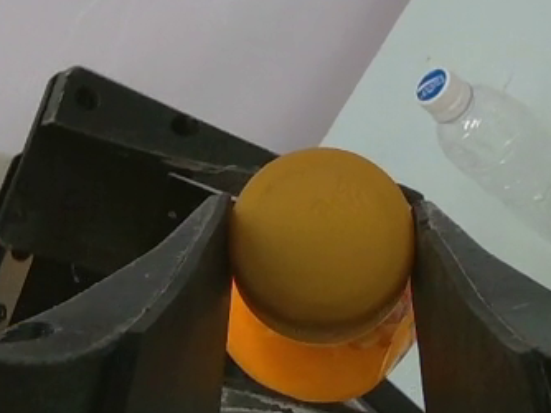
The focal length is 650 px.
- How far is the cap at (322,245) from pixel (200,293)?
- About 31 mm.
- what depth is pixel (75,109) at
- About 205 mm.
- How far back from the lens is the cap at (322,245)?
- About 130 mm.
